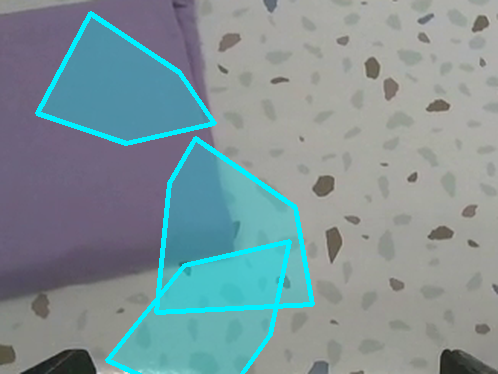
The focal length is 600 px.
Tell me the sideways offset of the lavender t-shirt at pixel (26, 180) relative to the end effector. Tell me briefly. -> About 16.9 centimeters to the left.
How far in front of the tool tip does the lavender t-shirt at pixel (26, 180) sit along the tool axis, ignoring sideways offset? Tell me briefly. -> The lavender t-shirt at pixel (26, 180): 22.2 centimeters.
